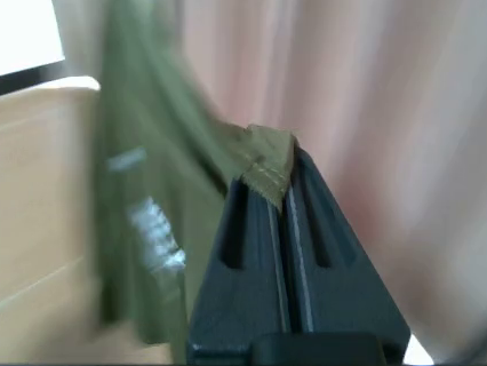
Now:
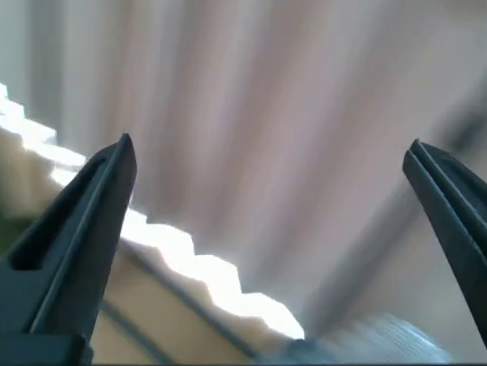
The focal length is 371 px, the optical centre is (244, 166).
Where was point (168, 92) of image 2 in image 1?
[277, 109]
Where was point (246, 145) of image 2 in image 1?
[361, 159]
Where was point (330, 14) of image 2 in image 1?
[456, 7]
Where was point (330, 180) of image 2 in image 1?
[464, 195]
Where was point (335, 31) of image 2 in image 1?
[462, 25]
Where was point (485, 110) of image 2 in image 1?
out of view
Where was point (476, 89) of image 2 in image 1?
out of view
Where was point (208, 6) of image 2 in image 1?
[314, 18]
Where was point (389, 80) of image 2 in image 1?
out of view
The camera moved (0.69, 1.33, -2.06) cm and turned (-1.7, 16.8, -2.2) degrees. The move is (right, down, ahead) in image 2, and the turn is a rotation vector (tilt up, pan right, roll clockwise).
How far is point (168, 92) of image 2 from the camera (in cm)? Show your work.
In image 1: (277, 109)
Lens distortion: small
Without the rotation = (277, 109) rotated by (1.7, -16.8, 2.2) degrees = (169, 96)
Shift in y = 96 − 92 = 4 px, too small to triangulate
Estimated depth ≈ 81.4 cm
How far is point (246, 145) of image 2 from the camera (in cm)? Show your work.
In image 1: (361, 159)
Lens distortion: small
Without the rotation = (361, 159) rotated by (1.7, -16.8, 2.2) degrees = (249, 151)
Shift in y = 151 − 145 = 6 px, too small to triangulate
Estimated depth ≈ 81.2 cm
